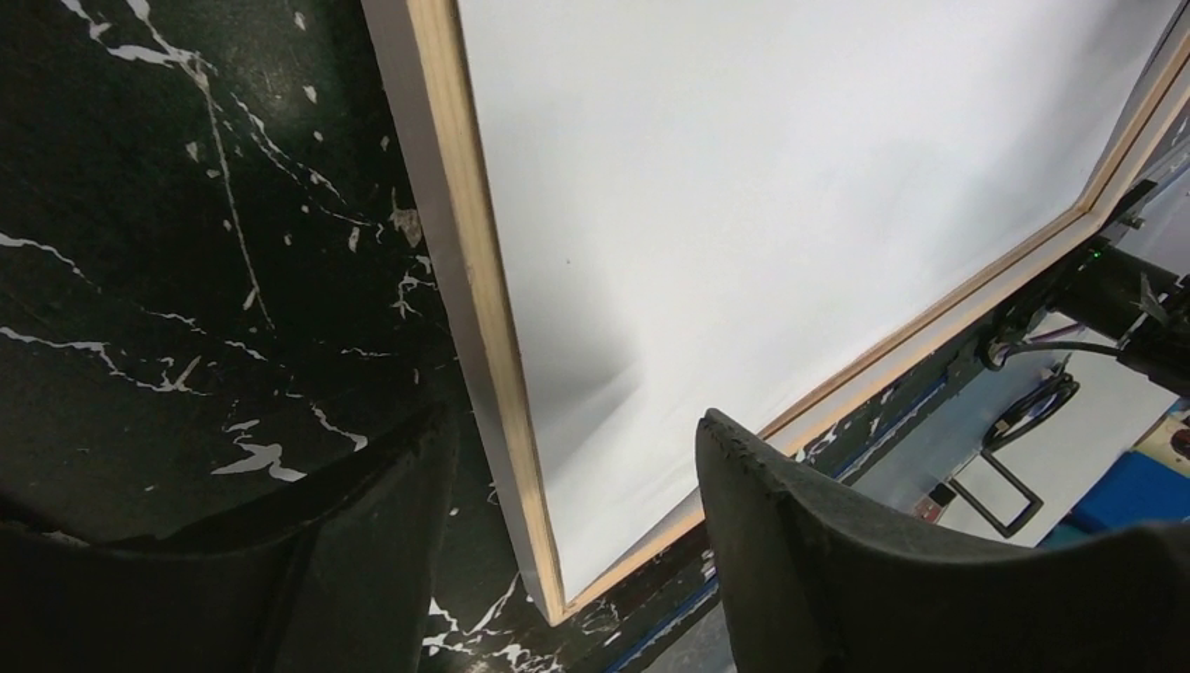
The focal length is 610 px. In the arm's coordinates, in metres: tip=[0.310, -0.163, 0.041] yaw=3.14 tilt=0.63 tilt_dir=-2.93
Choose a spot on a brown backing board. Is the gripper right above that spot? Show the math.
Brown backing board: pixel (414, 28)
Going straight down, the gripper lands at: (544, 381)
Offset right in the picture ≈ -0.019 m
Offset up in the picture ≈ 0.088 m
Picture right, in the arm's axes = (cos(yaw), sin(yaw)) = (cos(3.14), sin(3.14)) = (-1.000, 0.002)
Picture up, in the arm's axes = (-sin(yaw), cos(yaw)) = (-0.002, -1.000)
Move = offset right × picture right + offset up × picture up = -0.019 × (-1.000, 0.002) + 0.088 × (-0.002, -1.000) = (0.019, -0.088) m
Goal = tip + move = (0.310, -0.163) + (0.019, -0.088) = (0.329, -0.251) m
Length of the move = √(0.019² + (-0.088)²) = 0.090 m
Lined up (within 0.02 m)? 0.090 ≥ 0.02, so no
